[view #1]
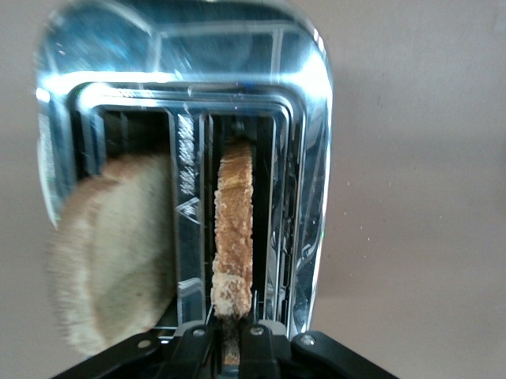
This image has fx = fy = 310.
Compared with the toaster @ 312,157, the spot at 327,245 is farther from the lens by 8.5 inches.
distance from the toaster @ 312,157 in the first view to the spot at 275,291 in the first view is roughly 3.3 inches
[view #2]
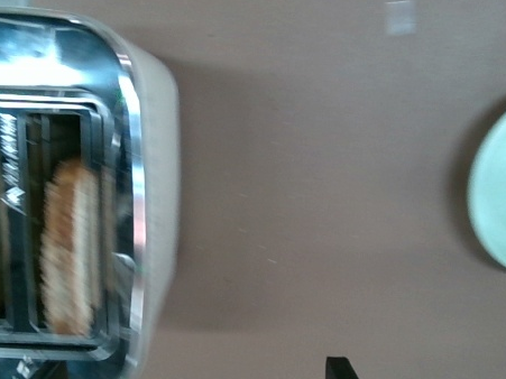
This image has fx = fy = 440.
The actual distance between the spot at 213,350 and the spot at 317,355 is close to 4.5 inches.
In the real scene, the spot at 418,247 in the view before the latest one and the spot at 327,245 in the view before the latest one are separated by 4.4 inches, point to point.
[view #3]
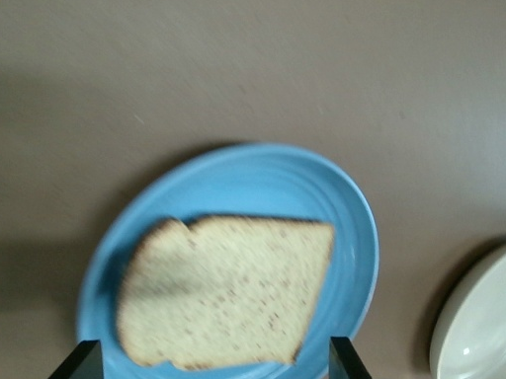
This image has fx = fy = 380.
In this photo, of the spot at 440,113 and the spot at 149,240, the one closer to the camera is the spot at 149,240.
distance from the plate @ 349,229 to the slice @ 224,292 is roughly 3.9 inches
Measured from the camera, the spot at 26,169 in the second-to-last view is 9.7 inches away.
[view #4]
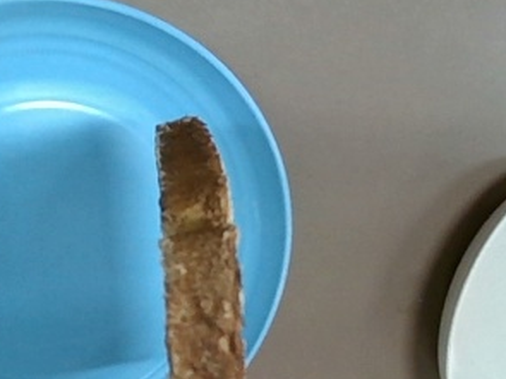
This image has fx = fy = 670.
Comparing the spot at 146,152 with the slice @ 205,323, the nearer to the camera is the slice @ 205,323.
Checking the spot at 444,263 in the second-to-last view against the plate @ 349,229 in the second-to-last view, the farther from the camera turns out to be the spot at 444,263 in the second-to-last view.
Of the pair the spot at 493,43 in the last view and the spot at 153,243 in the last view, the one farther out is the spot at 493,43 in the last view.
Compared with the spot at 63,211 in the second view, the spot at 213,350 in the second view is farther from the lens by 9.8 inches.
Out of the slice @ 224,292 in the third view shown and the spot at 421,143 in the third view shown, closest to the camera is the slice @ 224,292 in the third view shown.
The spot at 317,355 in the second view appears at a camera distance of 18.8 inches.
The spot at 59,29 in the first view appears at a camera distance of 5.5 inches.
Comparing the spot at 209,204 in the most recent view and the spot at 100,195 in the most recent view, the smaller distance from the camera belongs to the spot at 209,204 in the most recent view.
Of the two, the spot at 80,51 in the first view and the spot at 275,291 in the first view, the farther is the spot at 275,291 in the first view.
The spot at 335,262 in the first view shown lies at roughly 14.9 inches from the camera.
